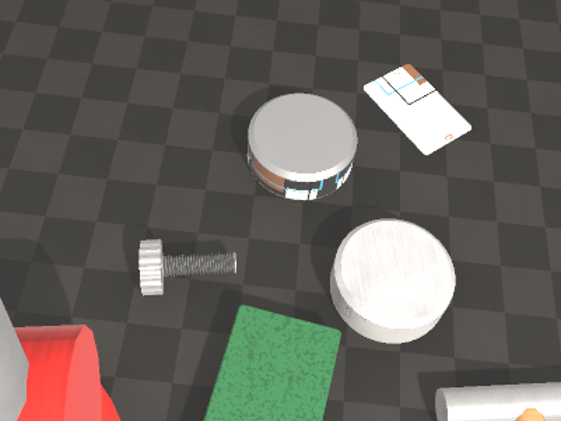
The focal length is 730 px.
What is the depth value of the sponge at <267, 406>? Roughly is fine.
46 cm
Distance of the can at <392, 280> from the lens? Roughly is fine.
50 cm
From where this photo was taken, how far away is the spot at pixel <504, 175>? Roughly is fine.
60 cm
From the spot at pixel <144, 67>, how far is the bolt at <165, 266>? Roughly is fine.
21 cm
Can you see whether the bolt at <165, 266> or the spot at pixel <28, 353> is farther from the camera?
The bolt at <165, 266>
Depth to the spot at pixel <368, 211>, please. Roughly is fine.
57 cm
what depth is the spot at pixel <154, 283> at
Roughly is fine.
50 cm
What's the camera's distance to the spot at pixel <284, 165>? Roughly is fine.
54 cm
